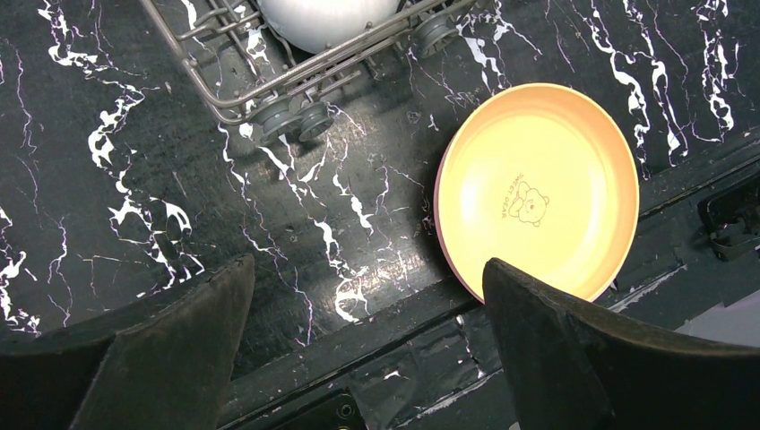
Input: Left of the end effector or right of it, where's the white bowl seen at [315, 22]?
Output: To line up with the white bowl seen at [315, 22], the gripper must shift left.
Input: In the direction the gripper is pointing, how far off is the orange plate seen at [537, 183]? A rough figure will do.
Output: Projected onto the approach axis, the distance from the fingertips to the orange plate seen at [537, 183] comes to 7 inches.
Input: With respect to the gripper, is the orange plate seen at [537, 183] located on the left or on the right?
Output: From the hand's current position, the orange plate seen at [537, 183] is to the right.
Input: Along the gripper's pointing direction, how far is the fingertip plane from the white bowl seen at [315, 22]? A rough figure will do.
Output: For the fingertips to be even with the white bowl seen at [315, 22], the arm must advance 8 inches.
